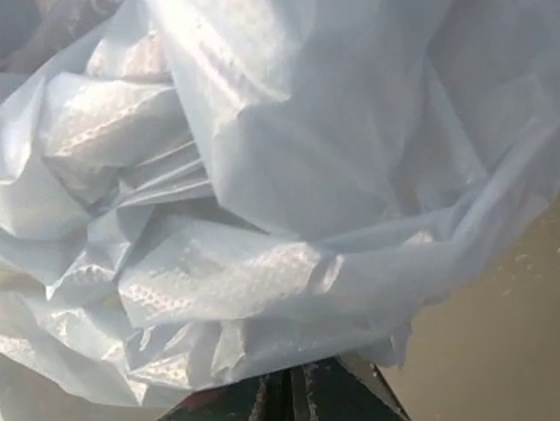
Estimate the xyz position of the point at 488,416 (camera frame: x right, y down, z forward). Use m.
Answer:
(0.114, 0.113, 0.333)

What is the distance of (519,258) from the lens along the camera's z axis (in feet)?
1.038

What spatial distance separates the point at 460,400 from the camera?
344 millimetres

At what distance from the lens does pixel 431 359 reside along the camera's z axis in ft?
1.158

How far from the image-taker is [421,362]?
35.8 cm

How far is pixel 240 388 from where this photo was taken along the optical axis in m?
0.094

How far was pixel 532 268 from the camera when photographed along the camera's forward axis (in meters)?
0.312

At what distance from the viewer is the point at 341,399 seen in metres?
0.089

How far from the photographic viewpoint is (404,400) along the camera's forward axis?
0.368 m

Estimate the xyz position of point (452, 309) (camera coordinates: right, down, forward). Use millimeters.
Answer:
(96, 55, 343)

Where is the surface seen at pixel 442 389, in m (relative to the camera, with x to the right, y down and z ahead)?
(0.093, 0.102, 0.350)

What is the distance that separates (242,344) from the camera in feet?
0.341
